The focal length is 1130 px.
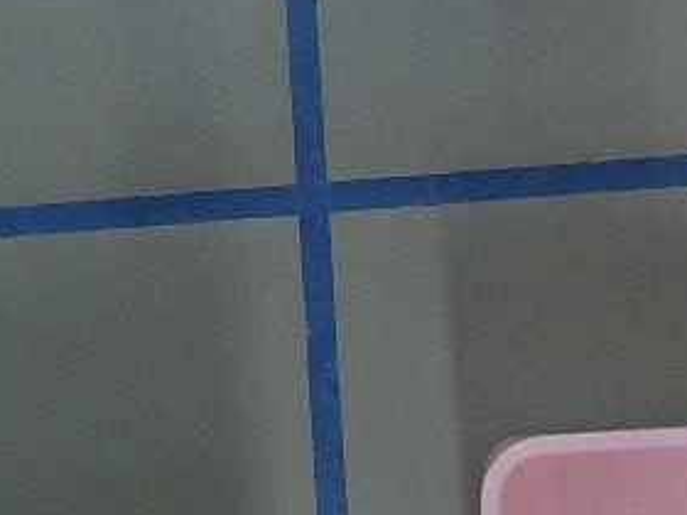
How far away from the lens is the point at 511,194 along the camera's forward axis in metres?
0.366

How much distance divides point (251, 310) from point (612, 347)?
115 millimetres

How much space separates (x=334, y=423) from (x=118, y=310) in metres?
0.079

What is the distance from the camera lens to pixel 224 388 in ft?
1.199

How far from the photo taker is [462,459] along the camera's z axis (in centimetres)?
36.1

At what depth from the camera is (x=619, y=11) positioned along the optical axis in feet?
1.211

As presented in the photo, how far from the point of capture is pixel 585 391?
360 mm

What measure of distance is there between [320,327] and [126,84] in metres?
0.103

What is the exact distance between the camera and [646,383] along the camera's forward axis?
359mm

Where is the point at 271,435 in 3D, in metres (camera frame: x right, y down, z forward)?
(-0.023, 0.057, 0.364)

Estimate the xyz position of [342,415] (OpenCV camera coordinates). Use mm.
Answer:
(0, 51, 363)

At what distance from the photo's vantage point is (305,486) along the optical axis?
0.362m

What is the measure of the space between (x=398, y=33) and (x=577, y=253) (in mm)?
92

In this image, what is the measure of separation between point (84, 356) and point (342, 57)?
0.424 ft

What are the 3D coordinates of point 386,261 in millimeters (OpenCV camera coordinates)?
(14, 1, 366)

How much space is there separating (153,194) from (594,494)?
0.170 metres

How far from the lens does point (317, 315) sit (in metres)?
0.366

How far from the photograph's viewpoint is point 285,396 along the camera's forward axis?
0.365 meters
